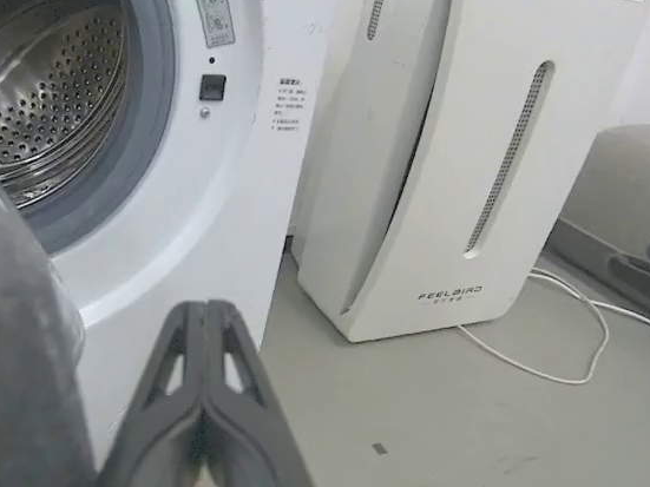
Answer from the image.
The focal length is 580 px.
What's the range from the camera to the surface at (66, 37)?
68.9 centimetres
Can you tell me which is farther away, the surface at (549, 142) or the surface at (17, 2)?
the surface at (549, 142)
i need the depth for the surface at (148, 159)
49.4 centimetres
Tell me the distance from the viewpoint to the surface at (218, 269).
57.1 centimetres
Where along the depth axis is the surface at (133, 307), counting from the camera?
53.9 centimetres
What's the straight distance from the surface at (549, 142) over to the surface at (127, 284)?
70.3 centimetres
